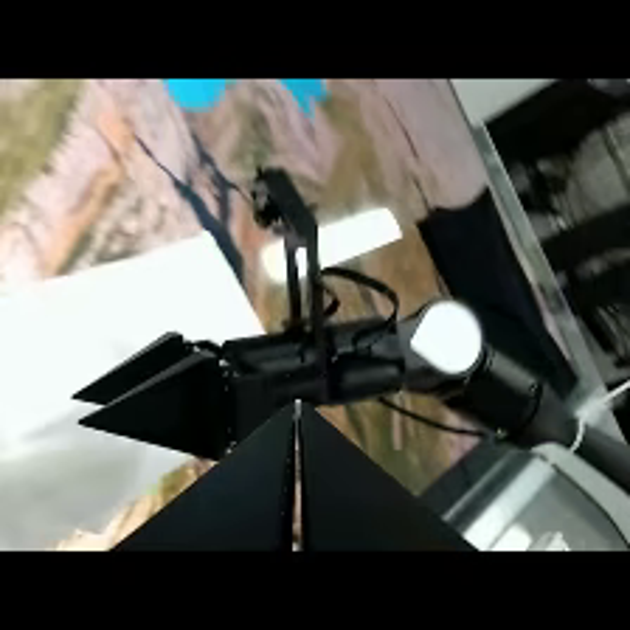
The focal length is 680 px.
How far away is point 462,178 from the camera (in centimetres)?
106.5

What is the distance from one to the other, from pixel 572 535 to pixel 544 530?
0.242 feet

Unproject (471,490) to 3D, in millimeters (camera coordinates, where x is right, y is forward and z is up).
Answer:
(227, 865, -212)

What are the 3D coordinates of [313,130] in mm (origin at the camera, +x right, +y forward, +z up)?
(25, 855, 247)

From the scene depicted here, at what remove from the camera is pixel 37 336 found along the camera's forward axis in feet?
1.768

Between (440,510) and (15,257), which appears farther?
(440,510)

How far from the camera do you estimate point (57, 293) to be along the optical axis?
1.840 feet

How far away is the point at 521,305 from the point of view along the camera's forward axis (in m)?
1.023

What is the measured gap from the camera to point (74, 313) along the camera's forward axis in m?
0.567

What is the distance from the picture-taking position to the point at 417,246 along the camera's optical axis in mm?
934

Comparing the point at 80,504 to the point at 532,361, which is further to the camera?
the point at 532,361

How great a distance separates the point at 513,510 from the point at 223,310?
1.664 ft

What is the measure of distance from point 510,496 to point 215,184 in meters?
0.571

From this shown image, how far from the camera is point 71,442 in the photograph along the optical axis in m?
0.535

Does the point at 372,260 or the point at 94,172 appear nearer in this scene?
the point at 94,172

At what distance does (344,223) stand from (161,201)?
264 millimetres

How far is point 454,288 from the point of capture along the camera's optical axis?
3.135ft

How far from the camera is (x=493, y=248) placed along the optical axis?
1036mm

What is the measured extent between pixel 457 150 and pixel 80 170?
664 millimetres

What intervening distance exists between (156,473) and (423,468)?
366mm

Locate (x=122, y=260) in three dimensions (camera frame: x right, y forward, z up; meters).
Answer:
(-0.155, 0.612, 0.059)

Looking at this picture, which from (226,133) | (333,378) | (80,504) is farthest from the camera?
(226,133)

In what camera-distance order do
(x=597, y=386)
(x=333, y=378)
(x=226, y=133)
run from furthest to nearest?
(x=597, y=386) > (x=226, y=133) > (x=333, y=378)
